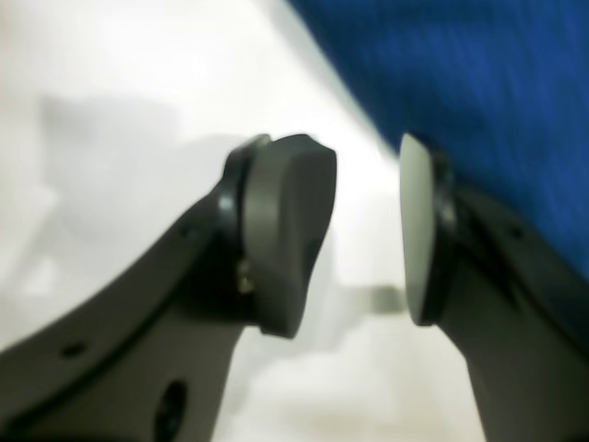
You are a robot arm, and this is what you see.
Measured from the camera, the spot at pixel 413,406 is 6.9 inches away.
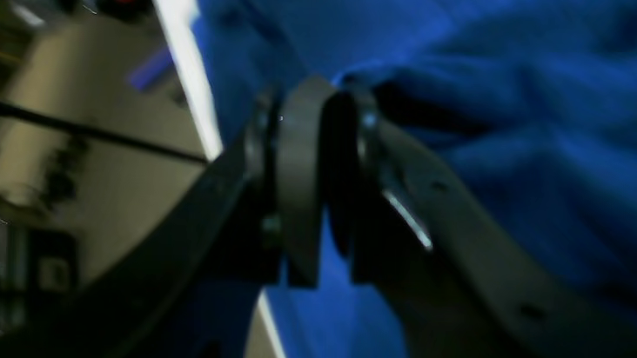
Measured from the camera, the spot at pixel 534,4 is 6.2 inches away.
